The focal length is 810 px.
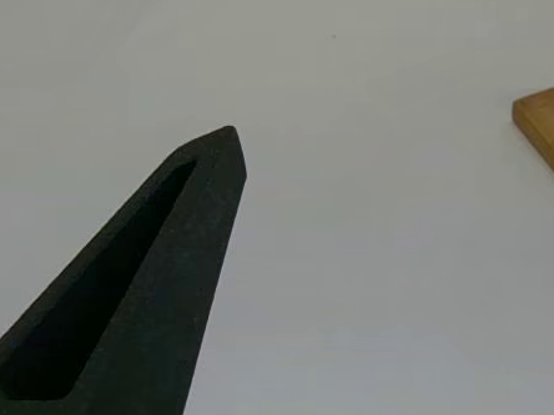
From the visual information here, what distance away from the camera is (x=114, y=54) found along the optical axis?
1.820 feet

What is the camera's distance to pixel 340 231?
1.341ft

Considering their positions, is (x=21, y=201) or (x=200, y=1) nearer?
(x=21, y=201)

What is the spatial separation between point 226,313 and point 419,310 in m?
0.088

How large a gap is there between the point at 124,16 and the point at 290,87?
5.94 inches

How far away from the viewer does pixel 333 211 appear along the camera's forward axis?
42.0 centimetres

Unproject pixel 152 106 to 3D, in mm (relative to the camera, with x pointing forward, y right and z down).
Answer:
(507, -70, -60)

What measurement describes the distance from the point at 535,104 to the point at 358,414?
0.199 m

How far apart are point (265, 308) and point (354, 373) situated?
0.057 metres

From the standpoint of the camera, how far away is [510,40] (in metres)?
0.497

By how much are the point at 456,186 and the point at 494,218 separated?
31 millimetres

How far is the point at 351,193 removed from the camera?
42.6 cm

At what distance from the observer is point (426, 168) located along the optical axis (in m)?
0.428

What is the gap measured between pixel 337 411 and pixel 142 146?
0.211 m

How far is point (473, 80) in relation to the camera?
1.557ft

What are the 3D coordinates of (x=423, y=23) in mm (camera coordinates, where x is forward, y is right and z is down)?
(526, 97, -123)

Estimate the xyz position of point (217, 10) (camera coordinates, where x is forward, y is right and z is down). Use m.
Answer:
(0.575, -0.038, -0.136)

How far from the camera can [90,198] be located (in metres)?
0.458

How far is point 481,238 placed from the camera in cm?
38.7
